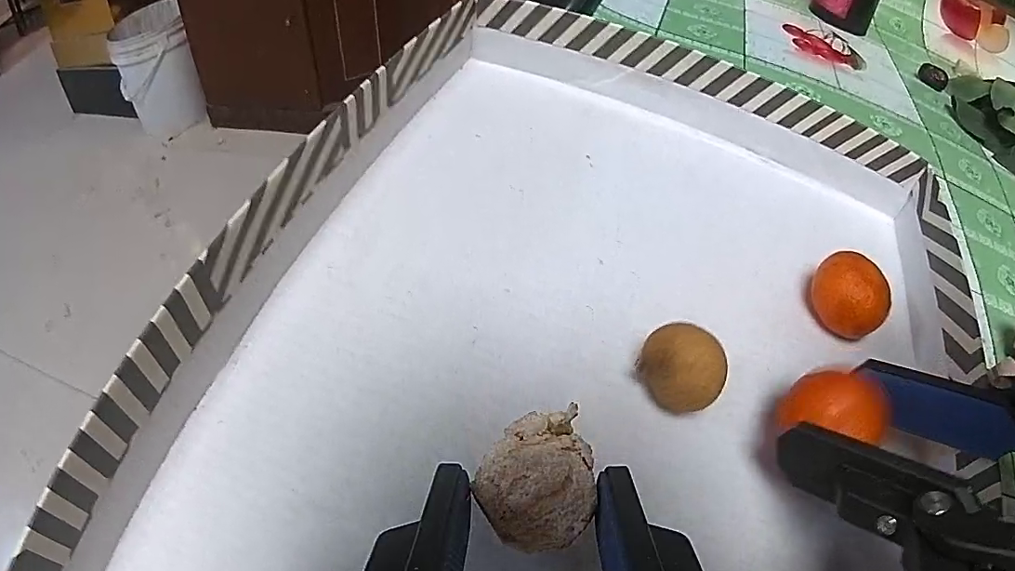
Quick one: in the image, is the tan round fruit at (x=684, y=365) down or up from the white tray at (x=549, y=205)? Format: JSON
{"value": "down"}

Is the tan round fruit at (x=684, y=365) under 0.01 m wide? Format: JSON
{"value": false}

